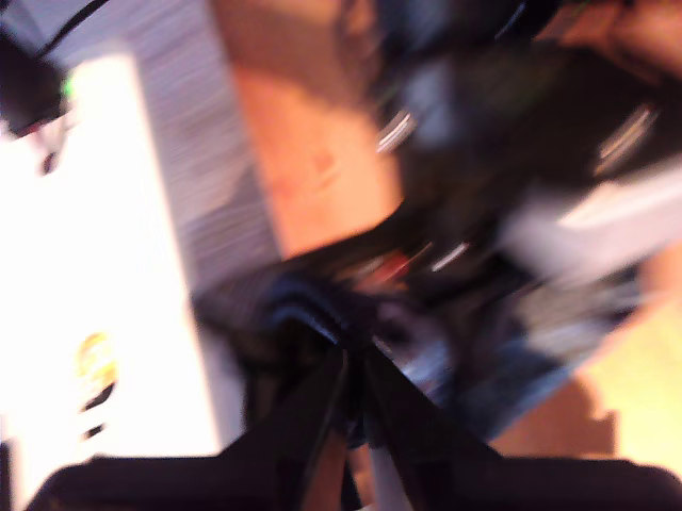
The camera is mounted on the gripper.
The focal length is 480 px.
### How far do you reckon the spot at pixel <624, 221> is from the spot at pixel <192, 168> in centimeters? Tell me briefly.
Somewhere around 31.9 cm.

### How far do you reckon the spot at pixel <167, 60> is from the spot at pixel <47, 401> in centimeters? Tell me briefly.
Somewhere around 27.8 cm.

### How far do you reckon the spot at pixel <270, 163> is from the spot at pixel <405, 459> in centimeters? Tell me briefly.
Somewhere around 29.2 cm.

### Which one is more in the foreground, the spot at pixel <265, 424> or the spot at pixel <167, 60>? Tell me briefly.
The closer one is the spot at pixel <265, 424>.

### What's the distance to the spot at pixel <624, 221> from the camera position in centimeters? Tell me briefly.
Approximately 10.5 cm.

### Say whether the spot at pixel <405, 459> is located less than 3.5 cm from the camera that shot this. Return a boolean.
false

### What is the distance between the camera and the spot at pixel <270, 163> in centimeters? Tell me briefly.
34.6 cm from the camera.

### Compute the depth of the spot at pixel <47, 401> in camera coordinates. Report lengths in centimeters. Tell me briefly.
Estimated at 31.4 cm.

